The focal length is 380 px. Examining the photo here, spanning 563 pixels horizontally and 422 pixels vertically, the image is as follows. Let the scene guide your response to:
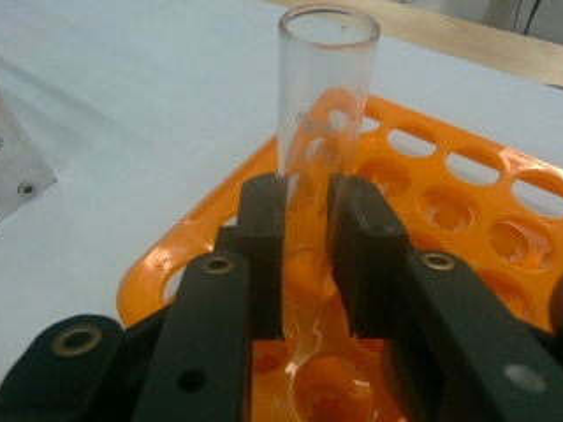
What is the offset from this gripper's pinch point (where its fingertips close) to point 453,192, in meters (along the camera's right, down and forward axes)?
(0.048, -0.012, 0.012)

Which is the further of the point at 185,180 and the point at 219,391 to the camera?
the point at 185,180

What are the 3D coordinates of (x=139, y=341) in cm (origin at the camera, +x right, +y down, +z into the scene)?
(-2.5, 2.3, 6.6)

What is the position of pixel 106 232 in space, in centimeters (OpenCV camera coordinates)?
(-8.1, 1.0, 17.5)

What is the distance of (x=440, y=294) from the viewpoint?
0.064 meters

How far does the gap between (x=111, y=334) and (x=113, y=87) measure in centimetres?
22.6

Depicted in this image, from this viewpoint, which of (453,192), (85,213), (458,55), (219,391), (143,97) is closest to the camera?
(219,391)

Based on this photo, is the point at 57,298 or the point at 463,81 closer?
the point at 57,298

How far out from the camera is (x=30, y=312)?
152 millimetres

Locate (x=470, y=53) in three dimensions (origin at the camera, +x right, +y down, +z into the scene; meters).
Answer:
(0.149, -0.124, 0.301)

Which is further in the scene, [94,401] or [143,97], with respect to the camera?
[143,97]

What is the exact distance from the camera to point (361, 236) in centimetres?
7.5

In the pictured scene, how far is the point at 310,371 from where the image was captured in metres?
0.092

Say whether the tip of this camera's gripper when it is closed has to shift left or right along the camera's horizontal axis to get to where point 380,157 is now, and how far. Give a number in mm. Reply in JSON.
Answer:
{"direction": "right", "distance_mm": 27}

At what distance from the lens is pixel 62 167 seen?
0.660 ft

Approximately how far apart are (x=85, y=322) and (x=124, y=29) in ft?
0.960

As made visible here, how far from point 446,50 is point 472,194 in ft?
0.749

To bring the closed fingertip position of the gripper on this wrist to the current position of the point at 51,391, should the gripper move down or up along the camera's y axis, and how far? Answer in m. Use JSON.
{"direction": "down", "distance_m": 0.017}

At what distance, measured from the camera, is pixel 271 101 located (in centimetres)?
23.4

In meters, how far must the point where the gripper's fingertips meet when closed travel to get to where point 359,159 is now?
0.038

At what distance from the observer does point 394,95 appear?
236 millimetres

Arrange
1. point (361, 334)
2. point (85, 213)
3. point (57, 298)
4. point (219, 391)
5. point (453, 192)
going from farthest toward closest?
point (85, 213)
point (57, 298)
point (453, 192)
point (361, 334)
point (219, 391)

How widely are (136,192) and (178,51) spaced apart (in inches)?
5.19

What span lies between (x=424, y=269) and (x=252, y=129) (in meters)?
0.165

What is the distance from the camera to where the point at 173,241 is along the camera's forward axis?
0.373 ft

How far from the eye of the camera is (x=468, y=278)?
6.8cm

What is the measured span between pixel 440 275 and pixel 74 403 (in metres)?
0.060
